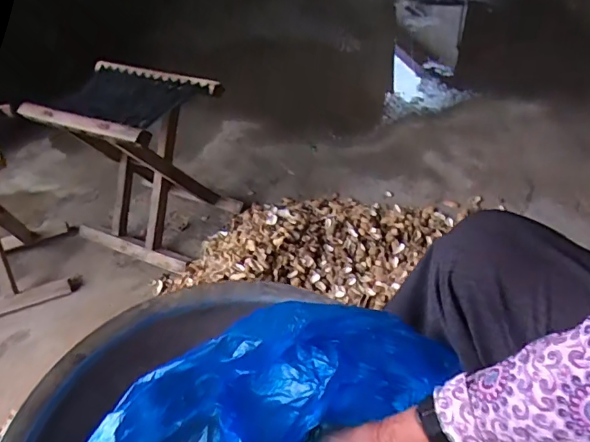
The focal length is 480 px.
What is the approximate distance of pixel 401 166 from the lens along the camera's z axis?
1.108 metres

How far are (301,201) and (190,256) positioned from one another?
0.264 meters

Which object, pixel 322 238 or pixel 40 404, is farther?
pixel 322 238

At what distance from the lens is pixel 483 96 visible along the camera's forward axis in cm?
113.6

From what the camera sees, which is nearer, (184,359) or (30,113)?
(184,359)

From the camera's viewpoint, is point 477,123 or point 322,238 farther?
point 477,123

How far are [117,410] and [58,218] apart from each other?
866 mm

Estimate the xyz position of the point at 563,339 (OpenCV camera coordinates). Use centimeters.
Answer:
(19.9, 8.8, 35.6)

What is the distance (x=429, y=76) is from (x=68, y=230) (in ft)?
3.030

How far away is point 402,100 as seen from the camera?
3.959 ft

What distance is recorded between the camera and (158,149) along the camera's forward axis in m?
1.019

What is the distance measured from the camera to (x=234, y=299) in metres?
0.598

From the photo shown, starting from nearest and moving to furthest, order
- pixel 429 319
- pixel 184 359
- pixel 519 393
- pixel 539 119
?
pixel 519 393 → pixel 184 359 → pixel 429 319 → pixel 539 119

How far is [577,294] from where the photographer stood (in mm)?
371

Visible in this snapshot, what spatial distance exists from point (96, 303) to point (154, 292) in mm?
112

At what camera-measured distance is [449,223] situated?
3.147 ft

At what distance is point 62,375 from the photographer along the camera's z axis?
0.509m

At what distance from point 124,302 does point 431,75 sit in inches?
34.29

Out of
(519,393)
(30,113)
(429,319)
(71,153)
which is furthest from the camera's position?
(71,153)

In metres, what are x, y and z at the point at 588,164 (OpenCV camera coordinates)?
(0.615, -0.118, 1.008)

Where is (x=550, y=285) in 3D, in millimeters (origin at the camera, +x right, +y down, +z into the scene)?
(202, 51, 380)

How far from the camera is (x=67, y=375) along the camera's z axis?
515 mm

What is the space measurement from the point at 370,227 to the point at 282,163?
32.7cm
